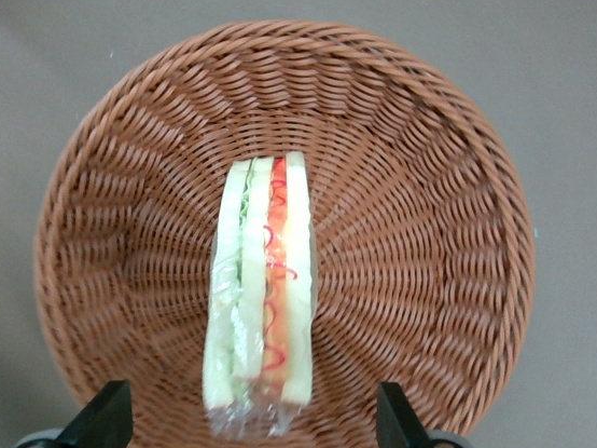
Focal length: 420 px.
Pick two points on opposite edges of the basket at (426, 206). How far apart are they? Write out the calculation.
Actual size ~ 29.2 cm
Opposite edges: (72, 389), (493, 134)
Apparent size = sqrt((493 - 72)**2 + (389 - 134)**2) = 492 px
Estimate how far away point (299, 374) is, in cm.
18.5
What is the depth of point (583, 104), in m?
0.286
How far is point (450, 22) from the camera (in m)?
0.279
